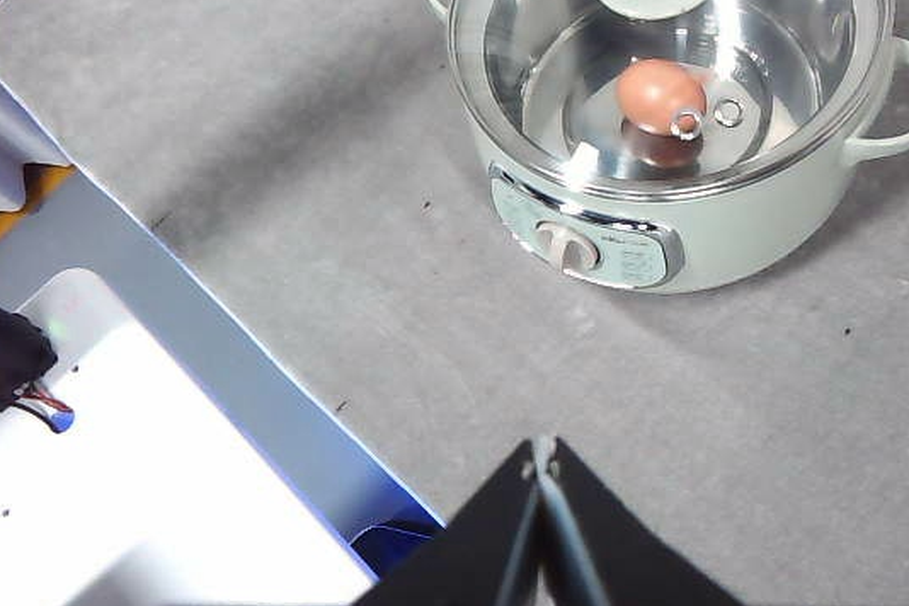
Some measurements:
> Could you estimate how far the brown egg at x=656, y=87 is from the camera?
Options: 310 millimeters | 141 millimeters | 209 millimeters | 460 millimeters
460 millimeters
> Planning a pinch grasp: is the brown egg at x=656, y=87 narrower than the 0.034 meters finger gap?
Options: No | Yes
No
